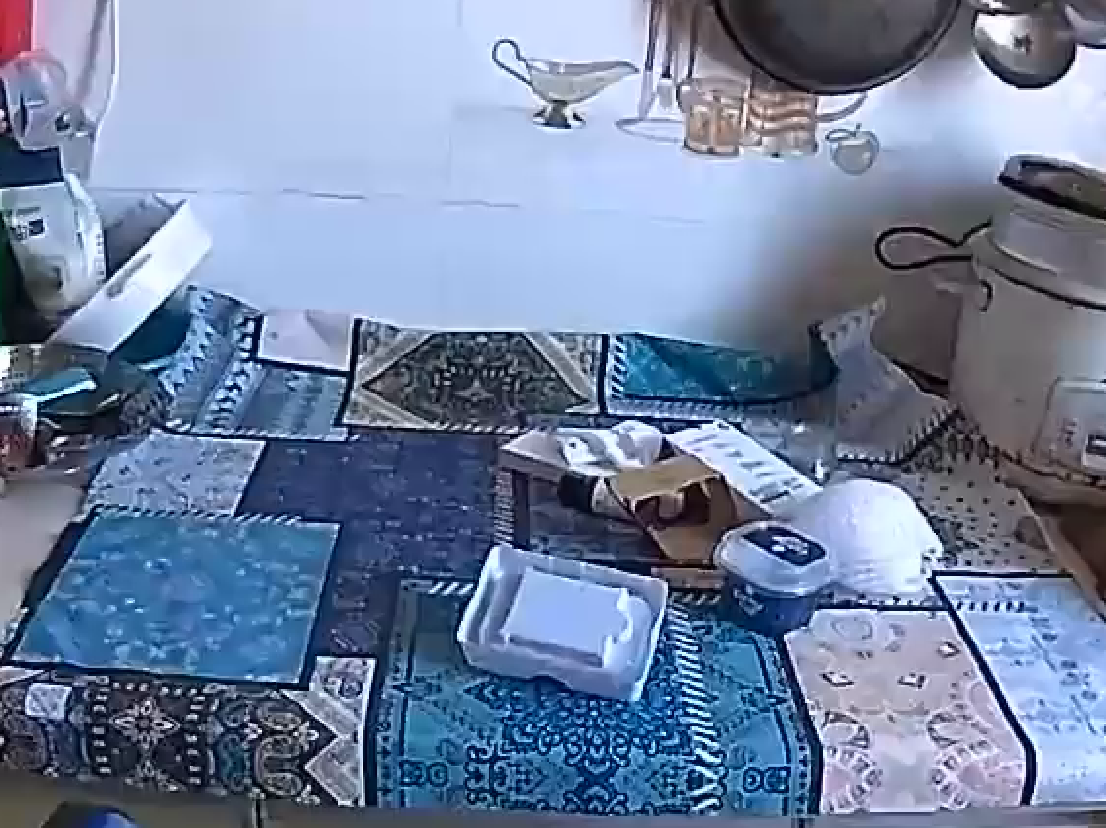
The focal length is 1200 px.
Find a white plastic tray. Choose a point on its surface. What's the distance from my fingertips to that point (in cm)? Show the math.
Where the fingertips would meet: pixel (649, 795), depth ≈ 13.1 cm
White plastic tray: pixel (559, 627), depth ≈ 72.8 cm
Ahead = object depth - fingertip depth = 72.8 - 13.1 = 59.7 cm
Right of the fingertips ≈ -5.6 cm
Down from the fingertips ≈ 5.4 cm
Distance = sqrt(ahead^2 + right^2 + down^2) = sqrt(59.7^2 + (-5.6)^2 + 5.4^2) = 60.2 cm
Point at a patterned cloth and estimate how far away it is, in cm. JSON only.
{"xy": [184, 584], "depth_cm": 78.3}
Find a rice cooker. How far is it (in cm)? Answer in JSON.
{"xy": [1103, 321], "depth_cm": 96.2}
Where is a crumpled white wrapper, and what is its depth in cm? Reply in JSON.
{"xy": [872, 530], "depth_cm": 84.9}
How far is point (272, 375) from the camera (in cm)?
113.4
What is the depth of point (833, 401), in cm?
117.9
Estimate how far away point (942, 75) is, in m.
1.113
